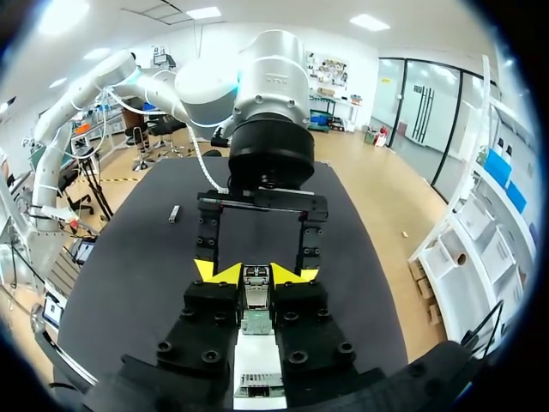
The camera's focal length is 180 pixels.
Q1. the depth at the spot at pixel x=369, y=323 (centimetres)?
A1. 21.8 centimetres

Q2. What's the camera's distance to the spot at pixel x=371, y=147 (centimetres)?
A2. 297.8 centimetres

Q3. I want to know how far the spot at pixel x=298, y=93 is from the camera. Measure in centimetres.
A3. 17.5 centimetres

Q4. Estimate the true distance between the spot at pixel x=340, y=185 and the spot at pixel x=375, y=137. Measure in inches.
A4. 139.2 inches

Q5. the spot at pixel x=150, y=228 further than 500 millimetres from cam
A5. no

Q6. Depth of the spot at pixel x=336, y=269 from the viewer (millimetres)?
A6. 312 millimetres

